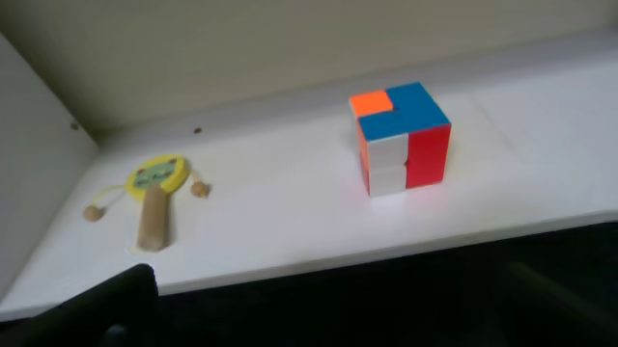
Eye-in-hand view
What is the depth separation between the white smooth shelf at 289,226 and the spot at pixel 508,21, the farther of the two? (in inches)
3.9
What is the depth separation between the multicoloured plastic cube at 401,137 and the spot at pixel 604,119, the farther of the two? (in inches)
2.0
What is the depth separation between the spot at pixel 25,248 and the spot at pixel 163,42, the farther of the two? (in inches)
2.1
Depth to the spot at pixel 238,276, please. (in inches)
7.9
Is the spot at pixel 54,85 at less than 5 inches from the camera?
no
